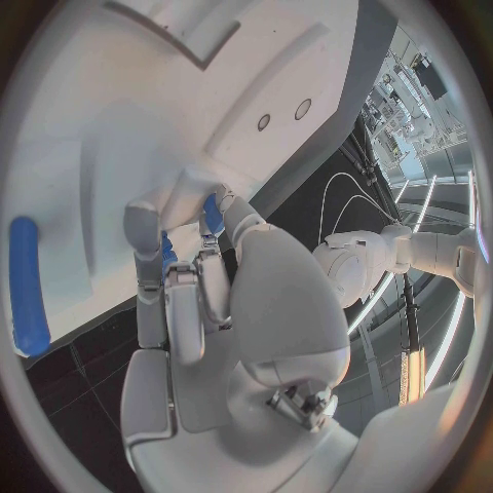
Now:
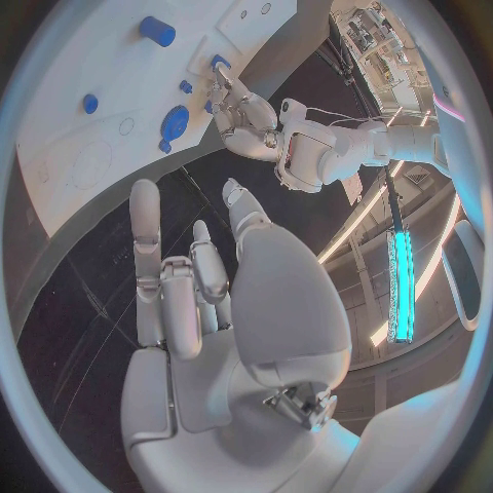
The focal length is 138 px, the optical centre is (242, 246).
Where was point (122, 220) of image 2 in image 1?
hidden
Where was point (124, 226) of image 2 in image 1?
hidden
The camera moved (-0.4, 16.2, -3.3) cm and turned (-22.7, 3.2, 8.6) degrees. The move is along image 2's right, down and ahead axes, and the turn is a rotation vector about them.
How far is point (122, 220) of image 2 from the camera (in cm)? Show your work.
Same point in image 1: hidden, so can't triangulate
Estimated depth ≈ 57.8 cm
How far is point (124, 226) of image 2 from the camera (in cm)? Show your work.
Same point in image 1: hidden, so can't triangulate
Estimated depth ≈ 58.1 cm
